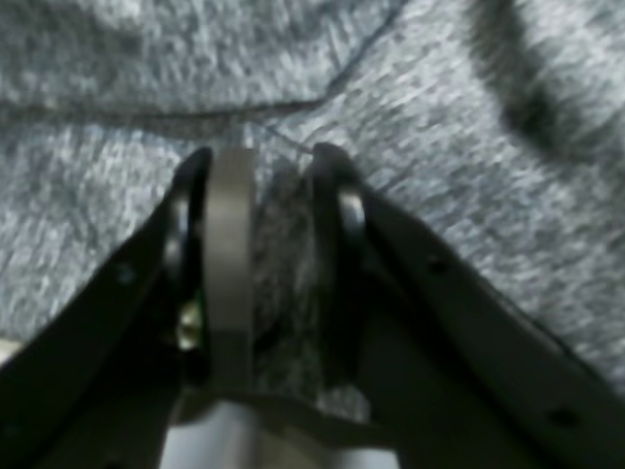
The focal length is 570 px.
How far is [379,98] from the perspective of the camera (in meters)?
0.12

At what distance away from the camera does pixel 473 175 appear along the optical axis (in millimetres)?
115

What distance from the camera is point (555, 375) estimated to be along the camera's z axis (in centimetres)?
6.4

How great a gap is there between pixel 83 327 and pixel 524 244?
0.08 metres

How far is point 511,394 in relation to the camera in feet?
0.20

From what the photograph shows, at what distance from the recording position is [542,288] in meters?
0.11

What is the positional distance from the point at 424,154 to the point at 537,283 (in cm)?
3.3

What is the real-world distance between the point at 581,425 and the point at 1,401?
0.06m

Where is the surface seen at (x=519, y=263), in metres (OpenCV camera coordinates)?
(0.040, 0.006, 0.115)

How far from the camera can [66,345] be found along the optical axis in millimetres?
65

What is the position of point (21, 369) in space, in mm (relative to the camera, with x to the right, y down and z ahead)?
(-32, 15, 62)

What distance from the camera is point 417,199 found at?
0.12 meters

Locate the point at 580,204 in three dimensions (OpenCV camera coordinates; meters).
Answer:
(0.053, -0.006, 0.115)

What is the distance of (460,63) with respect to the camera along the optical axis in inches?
4.74

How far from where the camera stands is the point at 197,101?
114 millimetres
